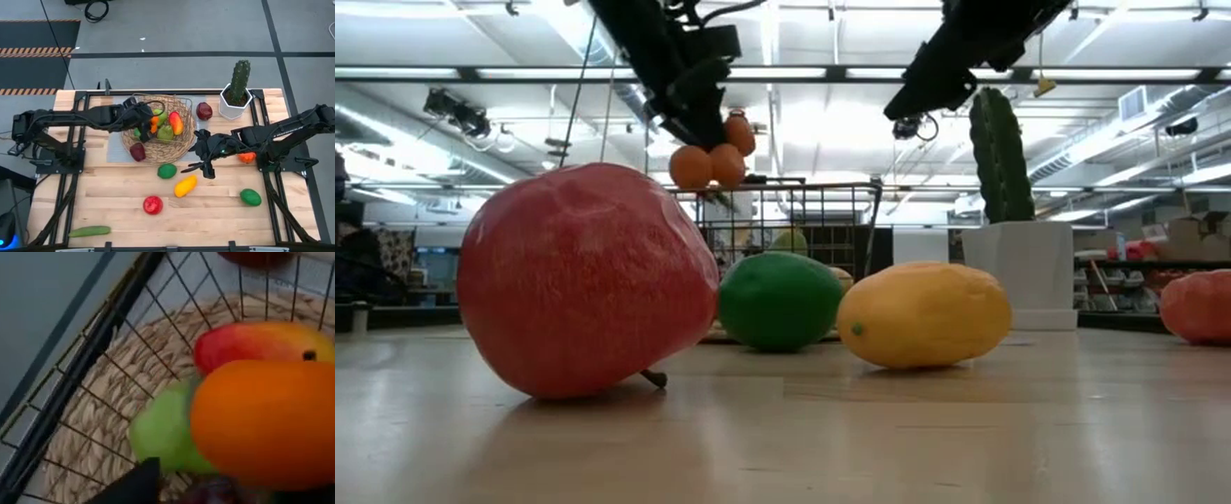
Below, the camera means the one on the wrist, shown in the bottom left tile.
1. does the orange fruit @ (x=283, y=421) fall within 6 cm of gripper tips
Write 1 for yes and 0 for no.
1
